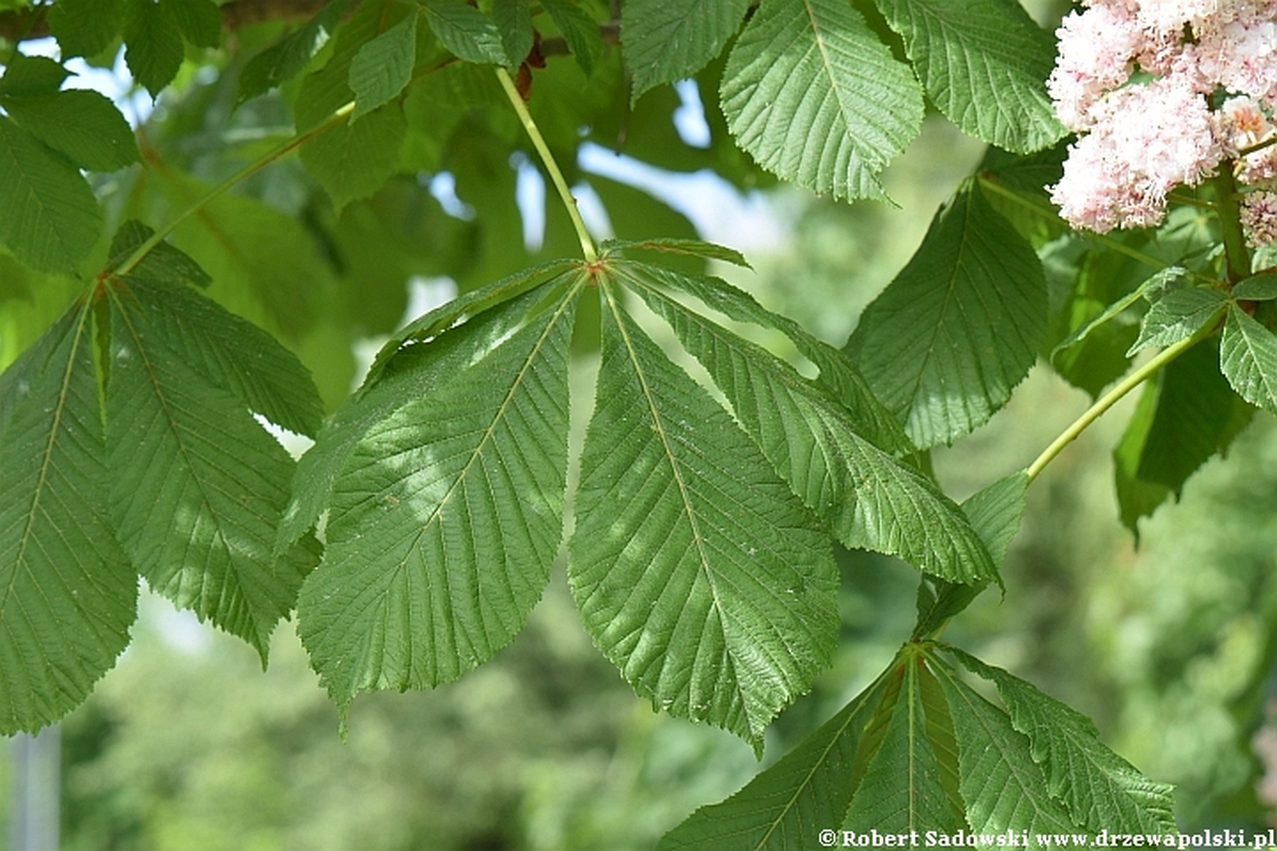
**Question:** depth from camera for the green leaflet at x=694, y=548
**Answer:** roughly 65.3 centimeters

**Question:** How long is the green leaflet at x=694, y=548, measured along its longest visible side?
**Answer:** roughly 14.4 centimeters

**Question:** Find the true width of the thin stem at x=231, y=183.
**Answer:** roughly 0.3 centimeters

